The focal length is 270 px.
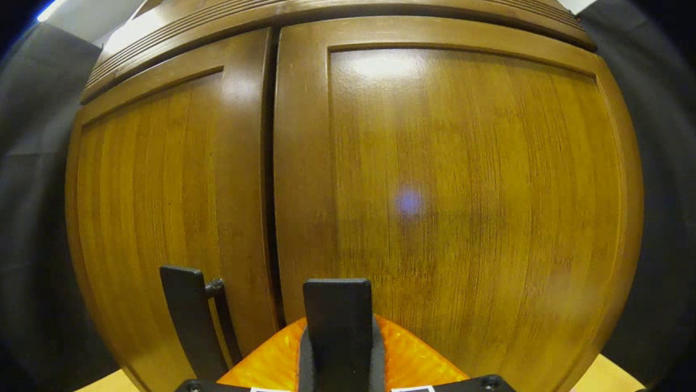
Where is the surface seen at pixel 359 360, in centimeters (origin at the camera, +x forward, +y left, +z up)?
(10.3, -0.6, -9.0)

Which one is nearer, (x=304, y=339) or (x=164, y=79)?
(x=304, y=339)

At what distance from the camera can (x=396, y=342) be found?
4.22 inches

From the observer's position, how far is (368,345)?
10.5 cm

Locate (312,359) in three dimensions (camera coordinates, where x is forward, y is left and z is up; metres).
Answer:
(0.092, 0.015, -0.081)

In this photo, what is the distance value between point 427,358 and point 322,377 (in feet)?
0.180

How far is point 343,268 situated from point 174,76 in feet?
0.789

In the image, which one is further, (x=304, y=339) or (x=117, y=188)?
(x=117, y=188)

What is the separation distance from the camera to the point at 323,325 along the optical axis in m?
0.109

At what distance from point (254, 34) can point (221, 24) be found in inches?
1.51

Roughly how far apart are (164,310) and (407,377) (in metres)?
0.258

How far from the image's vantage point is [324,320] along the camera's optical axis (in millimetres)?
110

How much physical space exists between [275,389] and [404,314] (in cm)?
12.1

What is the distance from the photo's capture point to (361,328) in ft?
0.354

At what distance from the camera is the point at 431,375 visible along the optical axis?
0.248 feet

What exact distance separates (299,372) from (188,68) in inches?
10.34

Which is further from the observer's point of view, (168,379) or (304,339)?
(168,379)

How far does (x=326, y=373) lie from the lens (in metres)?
0.102

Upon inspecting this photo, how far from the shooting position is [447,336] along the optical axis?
162mm

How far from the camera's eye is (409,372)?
0.080m

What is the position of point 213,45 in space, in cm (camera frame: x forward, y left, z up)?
(17.3, 11.7, 15.5)
